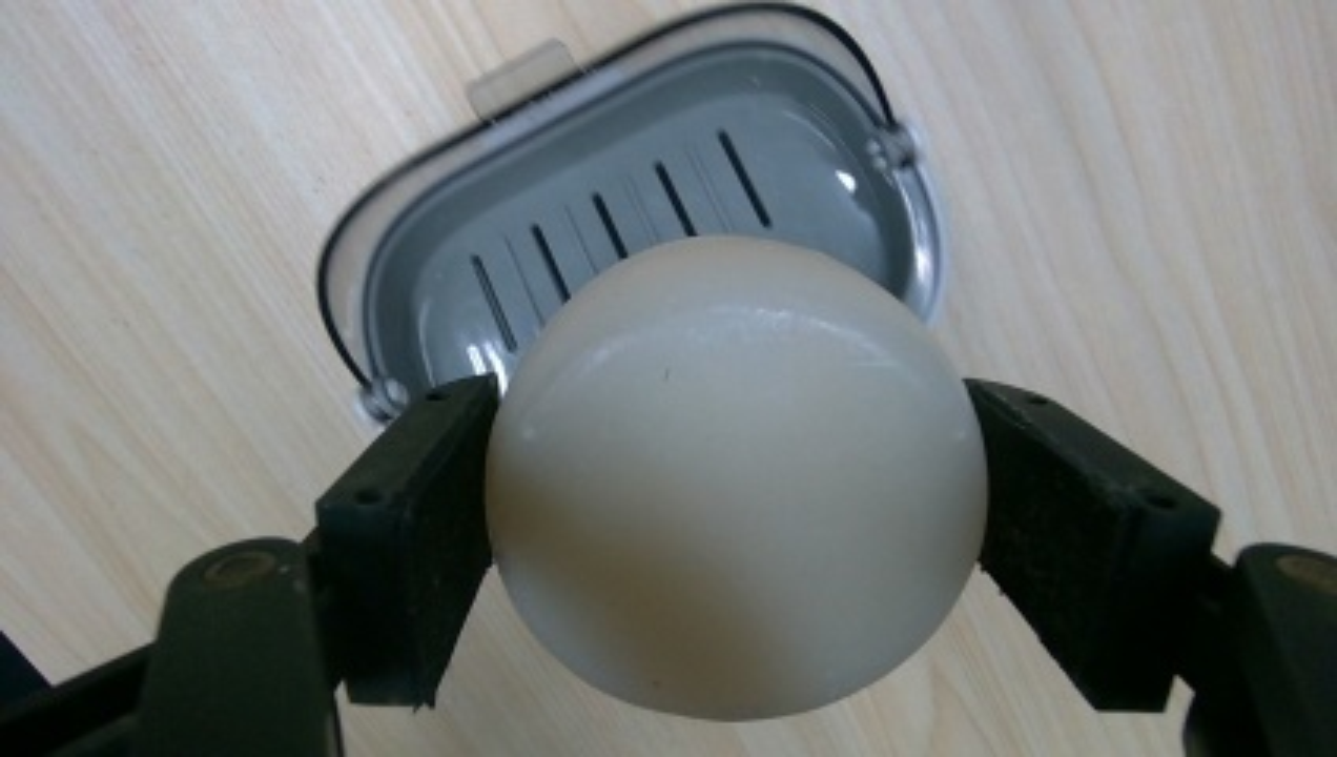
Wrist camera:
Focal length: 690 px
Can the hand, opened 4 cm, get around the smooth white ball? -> No
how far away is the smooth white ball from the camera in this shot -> 7.4 cm
